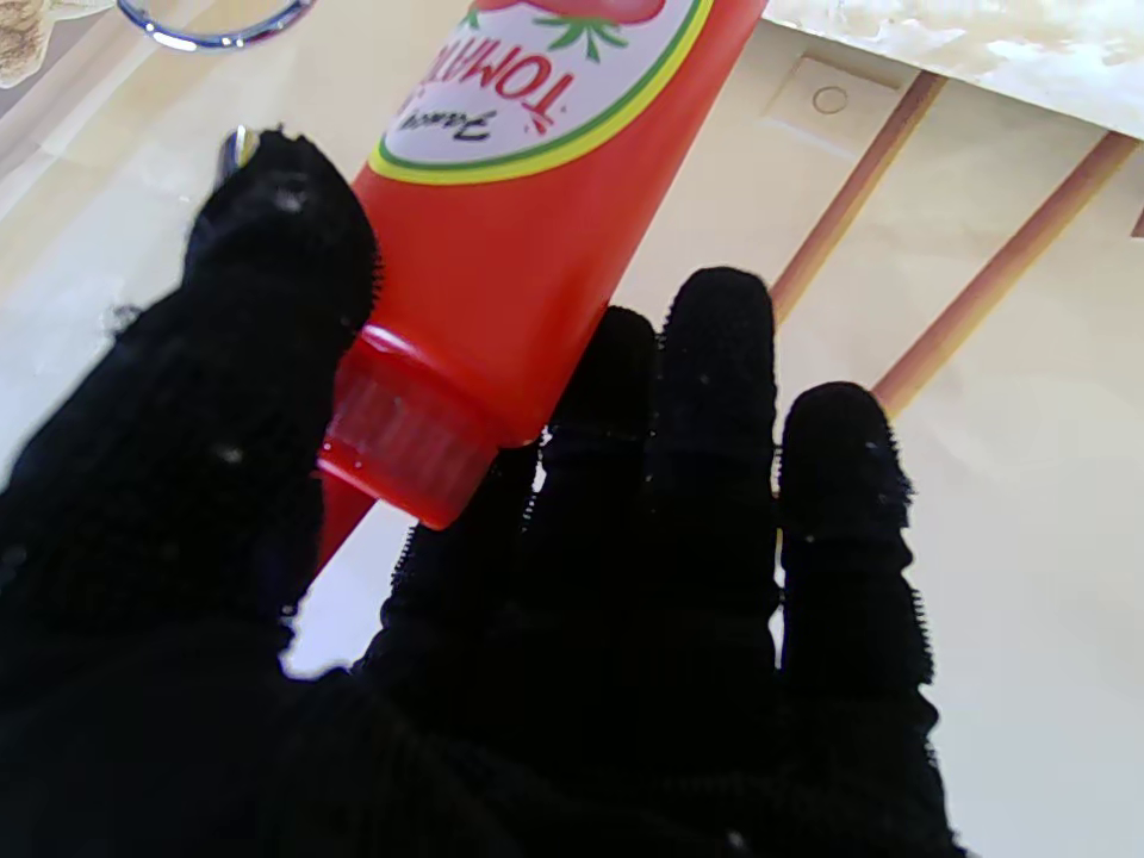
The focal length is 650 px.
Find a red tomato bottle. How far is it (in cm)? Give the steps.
Location: (510, 186)
Opposite edges: (377, 148), (621, 277)
Apparent span = √((621 − 377)² + (277 − 148)²) = 276 px
Physical span ≈ 4.9 cm
Distance = focal length × physical span ÷ apparent span = 650 × 4.9 ÷ 276 = 11.5 cm
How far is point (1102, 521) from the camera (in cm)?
20.2
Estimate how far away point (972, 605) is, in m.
0.206
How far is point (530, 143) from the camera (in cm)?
11.1
